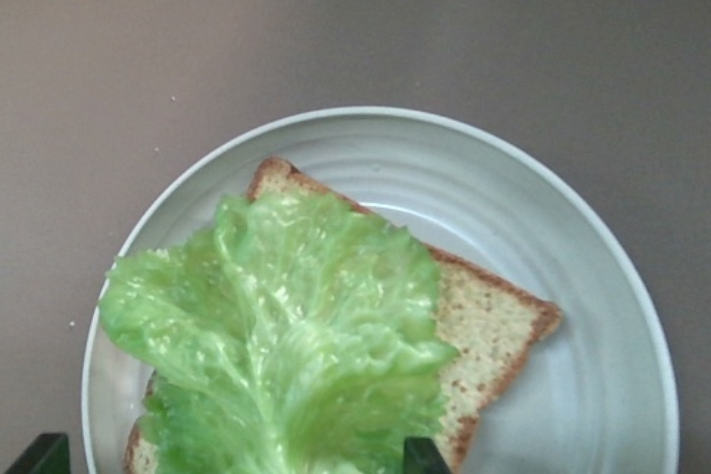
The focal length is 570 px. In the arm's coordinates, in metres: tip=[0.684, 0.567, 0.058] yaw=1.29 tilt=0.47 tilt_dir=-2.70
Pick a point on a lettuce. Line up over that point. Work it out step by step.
Lettuce: at (290, 358)
Going straight down, the gripper lands at: (250, 446)
Gap right in the picture ≈ 0.012 m
Gap up in the picture ≈ 0.025 m
Picture right, in the arm's axes = (cos(yaw), sin(yaw)) = (cos(1.29), sin(1.29)) = (0.277, 0.961)
Picture up, in the arm's axes = (-sin(yaw), cos(yaw)) = (-0.961, 0.277)
Move = gap right * picture right + gap up * picture up = 0.012 * (0.277, 0.961) + 0.025 * (-0.961, 0.277) = (-0.021, 0.018) m
New position = tip + move = (0.684, 0.567) + (-0.021, 0.018) = (0.663, 0.585) m
Length of the move = sqrt((-0.021)^2 + 0.018^2) = 0.028 m
Lined up already (within 0.02 m)? 0.028 >= 0.02, so no
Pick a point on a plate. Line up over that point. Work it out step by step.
Plate: at (576, 454)
Going straight down, the gripper lands at: (250, 446)
Gap right in the picture ≈ 0.094 m
Gap up in the picture ≈ -0.005 m
Picture right, in the arm's axes = (cos(yaw), sin(yaw)) = (cos(1.29), sin(1.29)) = (0.277, 0.961)
Picture up, in the arm's axes = (-sin(yaw), cos(yaw)) = (-0.961, 0.277)
Move = gap right * picture right + gap up * picture up = 0.094 * (0.277, 0.961) + (-0.005) * (-0.961, 0.277) = (0.031, 0.089) m
New position = tip + move = (0.684, 0.567) + (0.031, 0.089) = (0.715, 0.656) m
Length of the move = sqrt(0.031^2 + 0.089^2) = 0.094 m
Lined up already (within 0.02 m)? 0.094 >= 0.02, so no
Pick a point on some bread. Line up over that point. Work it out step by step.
Bread: at (492, 327)
Going straight down, the gripper lands at: (250, 446)
Gap right in the picture ≈ 0.072 m
Gap up in the picture ≈ 0.034 m
Picture right, in the arm's axes = (cos(yaw), sin(yaw)) = (cos(1.29), sin(1.29)) = (0.277, 0.961)
Picture up, in the arm's axes = (-sin(yaw), cos(yaw)) = (-0.961, 0.277)
Move = gap right * picture right + gap up * picture up = 0.072 * (0.277, 0.961) + 0.034 * (-0.961, 0.277) = (-0.013, 0.079) m
New position = tip + move = (0.684, 0.567) + (-0.013, 0.079) = (0.671, 0.646) m
Length of the move = sqrt((-0.013)^2 + 0.079^2) = 0.080 m
Lined up already (within 0.02 m)? 0.080 >= 0.02, so no
